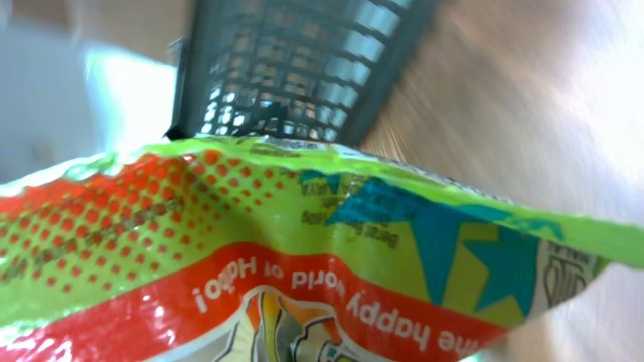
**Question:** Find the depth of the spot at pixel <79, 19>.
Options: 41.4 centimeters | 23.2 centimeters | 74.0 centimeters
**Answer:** 74.0 centimeters

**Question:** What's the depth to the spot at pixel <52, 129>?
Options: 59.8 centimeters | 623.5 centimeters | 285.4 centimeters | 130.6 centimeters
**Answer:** 285.4 centimeters

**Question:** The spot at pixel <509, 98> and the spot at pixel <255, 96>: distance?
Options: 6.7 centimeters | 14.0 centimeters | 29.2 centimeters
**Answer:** 29.2 centimeters

